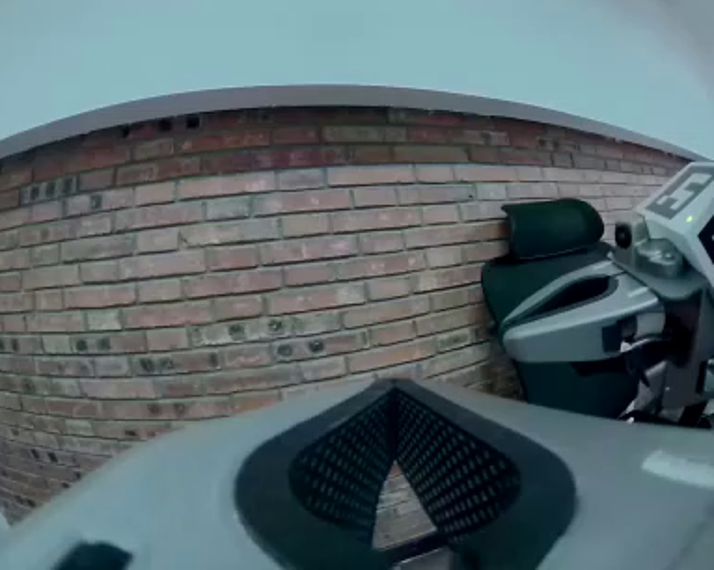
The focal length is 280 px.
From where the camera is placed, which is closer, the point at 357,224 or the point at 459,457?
the point at 459,457

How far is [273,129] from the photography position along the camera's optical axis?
24.39 inches

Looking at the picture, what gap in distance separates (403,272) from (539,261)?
37.4cm

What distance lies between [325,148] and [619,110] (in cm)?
108.2

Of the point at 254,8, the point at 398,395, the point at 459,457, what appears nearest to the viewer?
the point at 459,457

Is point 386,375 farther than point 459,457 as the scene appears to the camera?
Yes

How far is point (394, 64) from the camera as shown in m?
0.51

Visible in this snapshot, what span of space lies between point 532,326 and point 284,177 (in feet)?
2.07

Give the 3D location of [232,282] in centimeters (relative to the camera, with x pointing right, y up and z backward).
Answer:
(-29.4, 0.2, -64.1)

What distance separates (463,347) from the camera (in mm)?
759

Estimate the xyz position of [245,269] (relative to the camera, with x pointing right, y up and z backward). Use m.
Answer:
(-0.263, 0.033, -0.644)

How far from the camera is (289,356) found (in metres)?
0.68

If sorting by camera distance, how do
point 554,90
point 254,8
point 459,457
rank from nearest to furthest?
1. point 459,457
2. point 254,8
3. point 554,90

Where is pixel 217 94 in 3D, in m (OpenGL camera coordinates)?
(-0.302, 0.387, -0.477)

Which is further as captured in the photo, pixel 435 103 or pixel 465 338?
pixel 465 338

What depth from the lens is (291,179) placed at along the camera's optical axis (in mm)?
642

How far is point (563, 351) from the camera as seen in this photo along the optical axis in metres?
0.14

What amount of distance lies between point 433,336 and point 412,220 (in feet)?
1.03

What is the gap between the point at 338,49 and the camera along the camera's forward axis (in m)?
0.48

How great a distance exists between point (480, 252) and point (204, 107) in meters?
0.80

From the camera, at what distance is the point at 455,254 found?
73.1 cm

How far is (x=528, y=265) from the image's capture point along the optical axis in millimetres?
658

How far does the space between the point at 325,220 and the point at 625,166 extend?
51.93 inches
